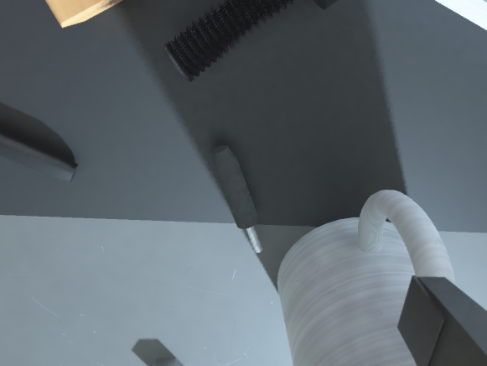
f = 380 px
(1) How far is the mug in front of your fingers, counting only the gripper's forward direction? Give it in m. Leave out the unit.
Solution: 0.037
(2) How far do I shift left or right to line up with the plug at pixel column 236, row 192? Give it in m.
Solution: right 0.016
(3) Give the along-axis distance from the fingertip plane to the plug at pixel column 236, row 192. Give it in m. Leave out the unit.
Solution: 0.076
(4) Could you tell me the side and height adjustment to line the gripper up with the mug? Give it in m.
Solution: right 0.060, down 0.033
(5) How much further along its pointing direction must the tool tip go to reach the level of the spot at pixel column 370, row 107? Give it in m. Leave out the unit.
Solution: 0.087
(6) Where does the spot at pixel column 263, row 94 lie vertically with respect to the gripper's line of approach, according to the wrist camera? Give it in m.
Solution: up 0.032
